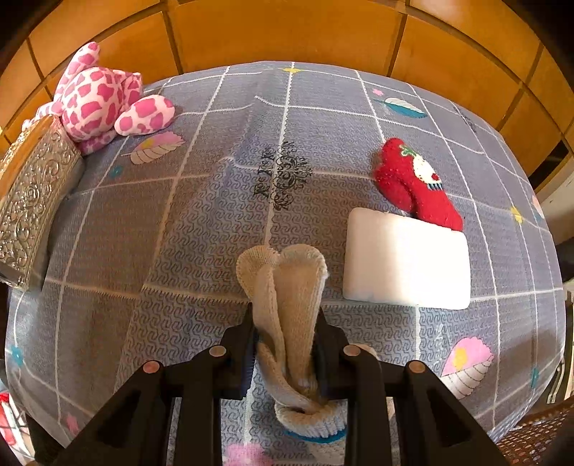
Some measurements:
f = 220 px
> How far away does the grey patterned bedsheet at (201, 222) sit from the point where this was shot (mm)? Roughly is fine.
about 151 millimeters
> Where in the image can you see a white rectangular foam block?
(405, 262)
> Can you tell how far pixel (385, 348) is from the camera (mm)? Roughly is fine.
about 118 millimeters
